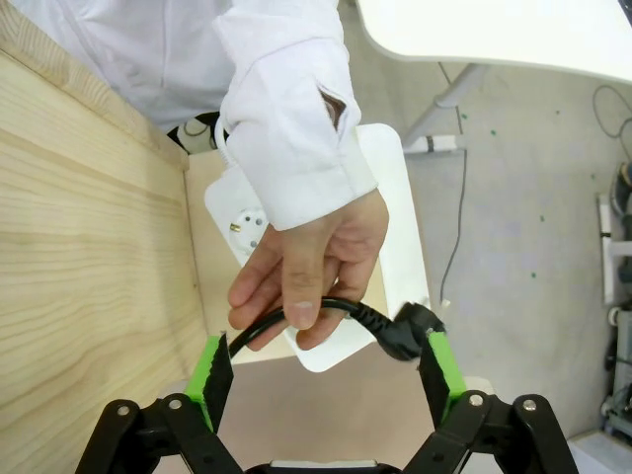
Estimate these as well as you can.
Operator: Where along the depth axis is the spot at pixel (534, 175), counting from the camera? Reply in plain English.
Robot: The range from the camera to the spot at pixel (534, 175) is 1.35 m.
Operator: If you stretched a string from the spot at pixel (534, 175) straight to the spot at pixel (622, 288), how long would it be? Reply in plain English.
Robot: Taking depth into account, the spot at pixel (534, 175) and the spot at pixel (622, 288) are 0.81 m apart.
Operator: Is the spot at pixel (622, 288) further back in the scene than the spot at pixel (268, 445)? (yes/no)
Robot: yes
